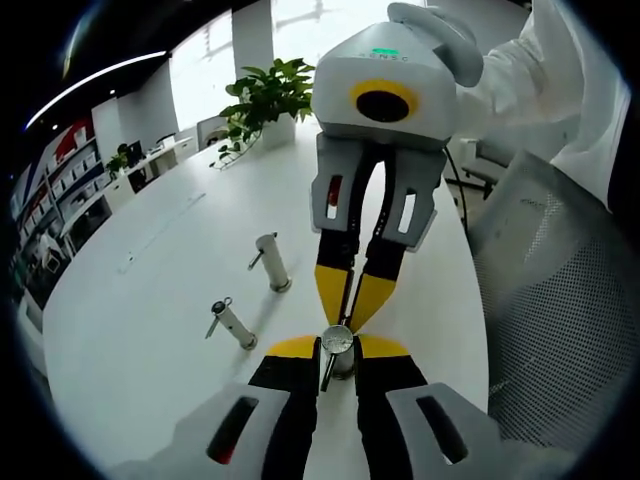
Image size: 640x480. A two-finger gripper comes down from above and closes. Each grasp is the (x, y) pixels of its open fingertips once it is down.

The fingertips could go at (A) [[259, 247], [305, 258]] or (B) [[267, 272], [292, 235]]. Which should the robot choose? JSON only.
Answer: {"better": "A", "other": "finger_hits_object"}

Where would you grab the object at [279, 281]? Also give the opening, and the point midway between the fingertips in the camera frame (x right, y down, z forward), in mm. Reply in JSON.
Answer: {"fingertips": [[249, 259], [296, 266]], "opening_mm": 55, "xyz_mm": [-63, 20, 209]}

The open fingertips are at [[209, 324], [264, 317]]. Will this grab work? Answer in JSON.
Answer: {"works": true}

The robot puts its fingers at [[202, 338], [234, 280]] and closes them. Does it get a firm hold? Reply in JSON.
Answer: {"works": false, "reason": "misses"}

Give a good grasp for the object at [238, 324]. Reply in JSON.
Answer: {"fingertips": [[209, 320], [265, 330]]}

